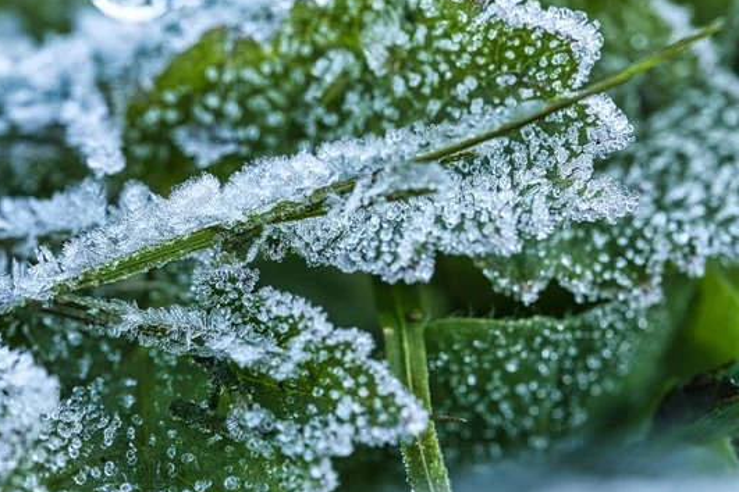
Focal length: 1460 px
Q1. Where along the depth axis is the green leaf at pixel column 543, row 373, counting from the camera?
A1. 13.1 cm

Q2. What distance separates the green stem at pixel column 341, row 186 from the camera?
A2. 10.4 cm

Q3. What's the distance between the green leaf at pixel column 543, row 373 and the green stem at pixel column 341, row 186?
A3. 3.6 cm

